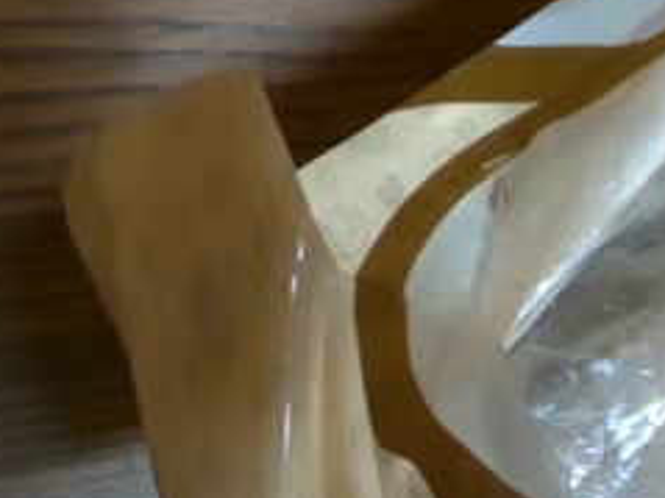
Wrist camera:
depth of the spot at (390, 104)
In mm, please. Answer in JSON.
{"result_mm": 169}
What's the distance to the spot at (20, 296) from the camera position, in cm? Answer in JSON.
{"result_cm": 16}
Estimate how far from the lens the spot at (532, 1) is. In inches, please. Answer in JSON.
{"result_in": 7}
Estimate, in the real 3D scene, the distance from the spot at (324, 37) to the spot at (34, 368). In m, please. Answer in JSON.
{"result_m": 0.08}
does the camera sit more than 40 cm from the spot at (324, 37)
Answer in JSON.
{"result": false}
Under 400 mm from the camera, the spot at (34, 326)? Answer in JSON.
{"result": true}
